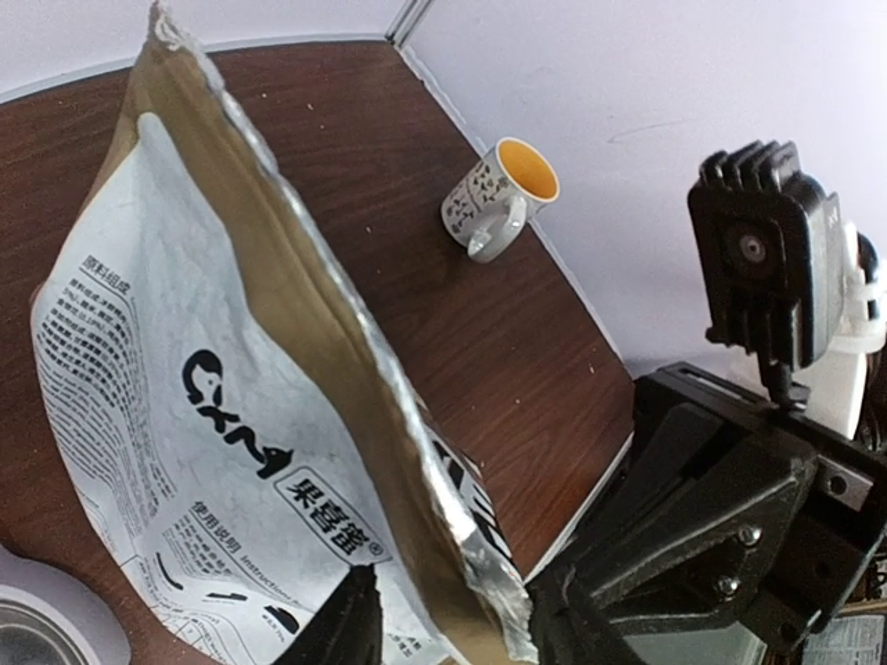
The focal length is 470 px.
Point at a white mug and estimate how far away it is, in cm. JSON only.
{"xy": [513, 183], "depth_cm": 44.3}
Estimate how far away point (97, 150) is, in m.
0.335
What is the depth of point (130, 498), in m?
0.152
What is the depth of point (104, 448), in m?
0.154
